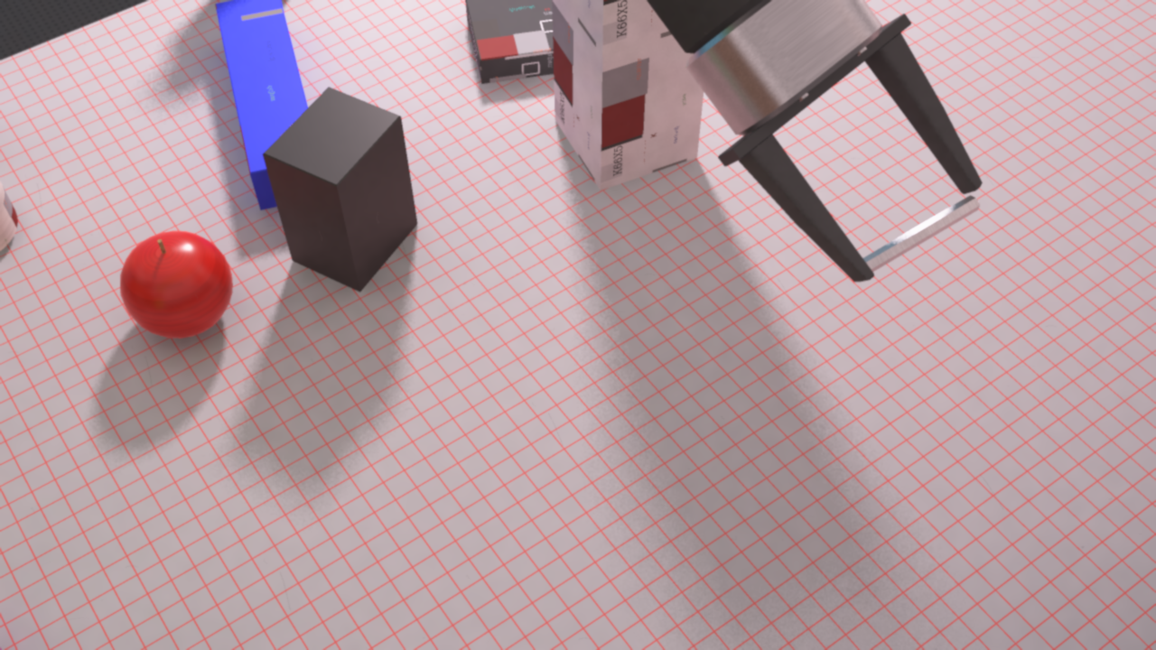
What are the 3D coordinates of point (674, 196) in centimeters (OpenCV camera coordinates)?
(6.5, -8.7, 87.4)

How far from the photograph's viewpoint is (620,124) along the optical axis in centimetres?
83.5

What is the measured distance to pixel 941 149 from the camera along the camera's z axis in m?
0.582

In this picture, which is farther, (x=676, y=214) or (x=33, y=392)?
(x=676, y=214)

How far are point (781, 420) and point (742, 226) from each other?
0.153 metres

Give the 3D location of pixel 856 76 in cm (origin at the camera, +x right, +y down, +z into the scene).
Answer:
(20.2, -18.1, 94.4)

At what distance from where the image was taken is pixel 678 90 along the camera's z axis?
835 mm

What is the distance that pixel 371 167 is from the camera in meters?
0.774

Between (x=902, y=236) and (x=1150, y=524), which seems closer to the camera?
(x=902, y=236)

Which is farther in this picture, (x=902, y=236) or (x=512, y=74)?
(x=512, y=74)

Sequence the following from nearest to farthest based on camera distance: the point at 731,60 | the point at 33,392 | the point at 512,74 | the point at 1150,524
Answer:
the point at 731,60 → the point at 1150,524 → the point at 33,392 → the point at 512,74

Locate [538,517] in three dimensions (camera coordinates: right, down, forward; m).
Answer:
(-0.022, 0.108, 0.728)

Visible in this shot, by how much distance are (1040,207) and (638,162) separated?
0.270 metres

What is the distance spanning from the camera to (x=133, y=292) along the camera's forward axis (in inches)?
30.06

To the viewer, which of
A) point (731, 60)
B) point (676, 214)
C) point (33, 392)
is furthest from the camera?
point (676, 214)

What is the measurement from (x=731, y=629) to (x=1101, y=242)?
374mm

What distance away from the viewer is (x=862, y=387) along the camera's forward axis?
780 millimetres

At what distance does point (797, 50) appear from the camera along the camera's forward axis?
0.541 meters

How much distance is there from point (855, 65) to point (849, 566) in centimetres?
28.4

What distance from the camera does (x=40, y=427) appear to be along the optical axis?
76.5 cm

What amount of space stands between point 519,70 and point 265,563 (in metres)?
0.408

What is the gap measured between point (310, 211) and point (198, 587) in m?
0.229

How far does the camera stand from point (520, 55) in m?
0.926
